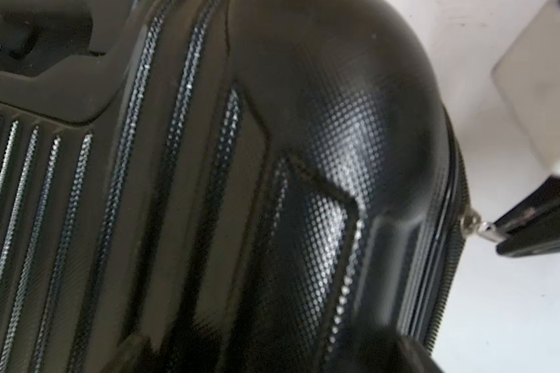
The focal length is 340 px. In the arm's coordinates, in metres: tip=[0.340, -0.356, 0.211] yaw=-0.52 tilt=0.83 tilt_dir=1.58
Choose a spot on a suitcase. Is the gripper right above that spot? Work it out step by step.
Suitcase: at (154, 155)
Spot straight below the gripper: (271, 350)
Error right in the picture ~ -0.028 m
Error up in the picture ~ 0.052 m
Picture right, in the arm's axes = (cos(yaw), sin(yaw)) = (cos(-0.52), sin(-0.52)) = (0.868, -0.497)
Picture up, in the arm's axes = (-sin(yaw), cos(yaw)) = (0.497, 0.868)
Move = error right * picture right + error up * picture up = -0.028 * (0.868, -0.497) + 0.052 * (0.497, 0.868) = (0.002, 0.059) m
New position = tip + move = (0.340, -0.356) + (0.002, 0.059) = (0.342, -0.297) m
Length of the move = sqrt(0.002**2 + 0.059**2) = 0.059 m
Lined up (within 0.02 m)? 0.059 >= 0.02, so no
